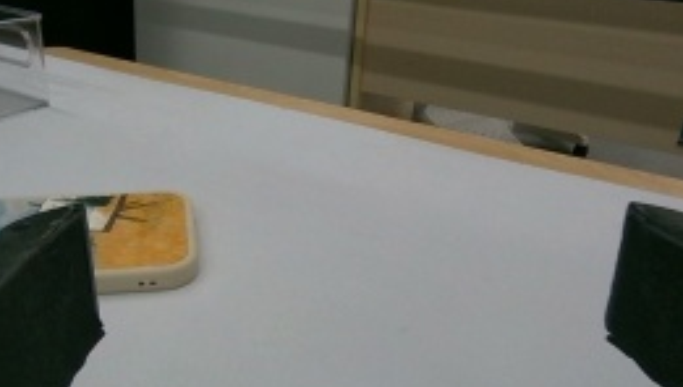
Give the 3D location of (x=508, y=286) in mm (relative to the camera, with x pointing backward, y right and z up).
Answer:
(-282, 80, -45)

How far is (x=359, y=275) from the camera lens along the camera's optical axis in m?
0.28

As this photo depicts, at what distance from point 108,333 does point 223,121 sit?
0.26 m

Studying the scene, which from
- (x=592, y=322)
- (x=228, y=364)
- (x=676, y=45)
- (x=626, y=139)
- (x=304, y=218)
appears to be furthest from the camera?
(x=626, y=139)

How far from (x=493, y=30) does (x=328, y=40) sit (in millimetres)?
434

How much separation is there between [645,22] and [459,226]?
1.18m

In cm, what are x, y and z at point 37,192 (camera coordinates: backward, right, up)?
(-32.5, -18.1, 0.1)

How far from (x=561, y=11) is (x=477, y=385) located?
4.262ft

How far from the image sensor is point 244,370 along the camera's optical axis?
0.709 ft

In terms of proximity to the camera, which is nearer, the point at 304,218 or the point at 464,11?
the point at 304,218

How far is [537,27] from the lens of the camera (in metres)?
1.37

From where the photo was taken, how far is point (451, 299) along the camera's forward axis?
26.9 centimetres

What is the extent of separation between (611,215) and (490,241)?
9.5cm

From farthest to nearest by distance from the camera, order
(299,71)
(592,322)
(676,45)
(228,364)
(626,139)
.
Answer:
(299,71) > (626,139) > (676,45) > (592,322) > (228,364)

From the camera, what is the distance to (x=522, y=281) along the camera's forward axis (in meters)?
0.29

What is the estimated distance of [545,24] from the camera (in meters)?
1.36

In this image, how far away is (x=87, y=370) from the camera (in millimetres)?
208

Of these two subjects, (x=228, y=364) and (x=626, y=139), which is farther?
(x=626, y=139)

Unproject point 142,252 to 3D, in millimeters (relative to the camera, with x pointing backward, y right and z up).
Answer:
(-259, -93, -27)

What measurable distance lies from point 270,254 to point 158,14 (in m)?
1.68

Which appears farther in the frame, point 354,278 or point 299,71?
point 299,71

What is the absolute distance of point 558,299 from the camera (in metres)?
0.28

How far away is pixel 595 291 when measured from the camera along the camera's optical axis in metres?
0.28
